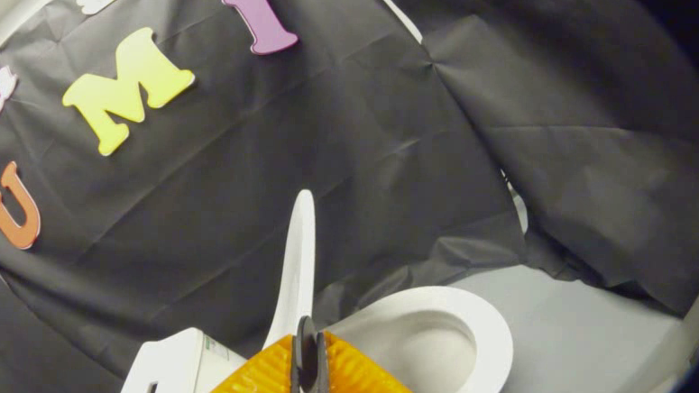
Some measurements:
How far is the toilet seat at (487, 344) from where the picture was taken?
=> 35.1 cm.
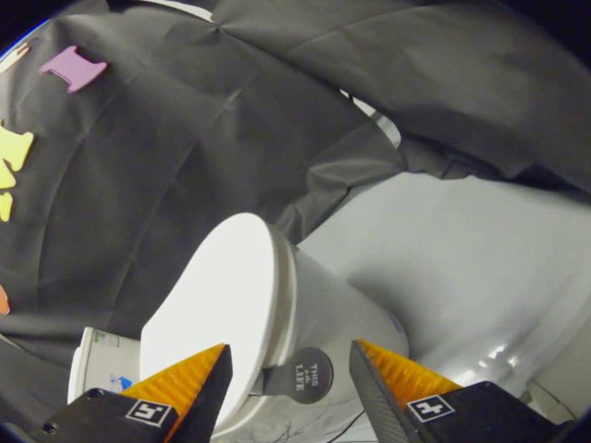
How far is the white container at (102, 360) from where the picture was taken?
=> 34.7 cm.
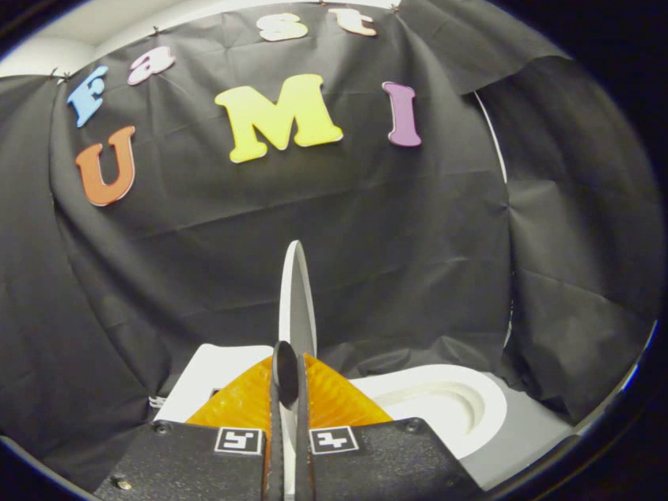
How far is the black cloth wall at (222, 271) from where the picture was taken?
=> 92.4 cm.
